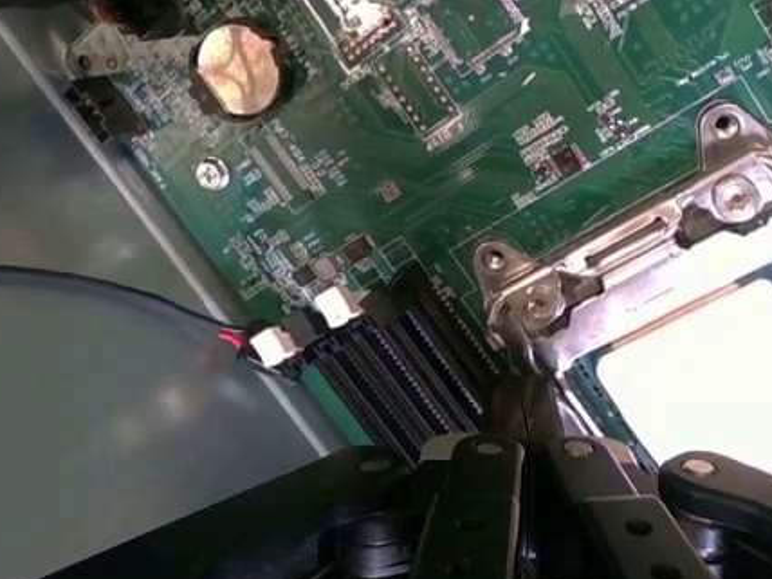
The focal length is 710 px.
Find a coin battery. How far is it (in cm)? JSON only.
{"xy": [235, 71], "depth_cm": 15.6}
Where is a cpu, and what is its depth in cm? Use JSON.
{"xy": [727, 372], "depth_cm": 14.8}
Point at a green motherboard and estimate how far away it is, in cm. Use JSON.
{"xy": [484, 2], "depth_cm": 14.4}
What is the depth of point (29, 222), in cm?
14.5
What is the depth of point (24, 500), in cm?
11.7
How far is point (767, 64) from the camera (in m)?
0.14
